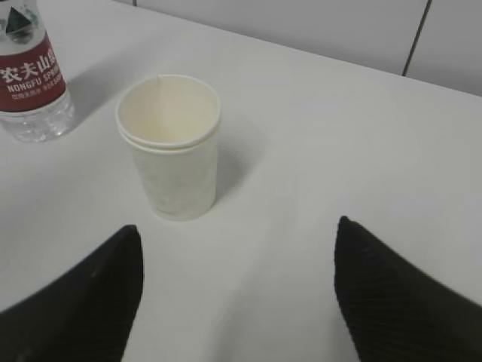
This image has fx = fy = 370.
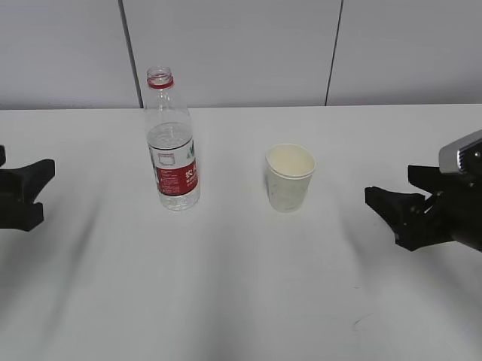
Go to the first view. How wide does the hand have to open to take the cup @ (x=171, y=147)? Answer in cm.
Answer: around 5.5 cm
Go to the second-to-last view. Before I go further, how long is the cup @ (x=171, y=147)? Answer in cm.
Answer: around 10.2 cm
